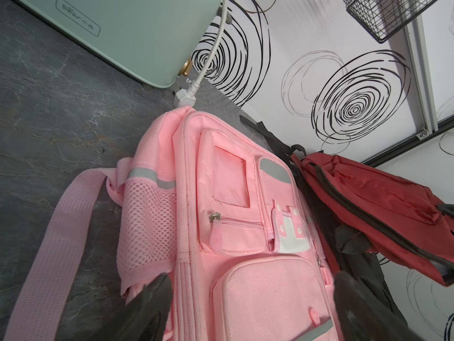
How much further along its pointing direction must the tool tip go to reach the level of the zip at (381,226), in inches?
~8.4 inches
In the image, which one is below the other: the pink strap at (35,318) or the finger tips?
the pink strap at (35,318)
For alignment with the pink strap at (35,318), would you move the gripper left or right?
left
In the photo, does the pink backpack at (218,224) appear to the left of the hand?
yes
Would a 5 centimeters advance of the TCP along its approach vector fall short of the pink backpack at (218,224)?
yes
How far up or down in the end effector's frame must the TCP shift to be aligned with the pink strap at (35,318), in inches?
down by 1.9 inches
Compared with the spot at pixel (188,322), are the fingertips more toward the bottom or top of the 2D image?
top
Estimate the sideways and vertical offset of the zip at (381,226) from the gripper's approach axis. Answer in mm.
right by 245 millimeters; down by 160 millimeters
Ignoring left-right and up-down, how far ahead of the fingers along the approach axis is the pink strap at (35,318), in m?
~0.008 meters
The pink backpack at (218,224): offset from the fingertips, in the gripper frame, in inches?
left by 1.4 inches; down by 1.7 inches; forward by 3.5 inches
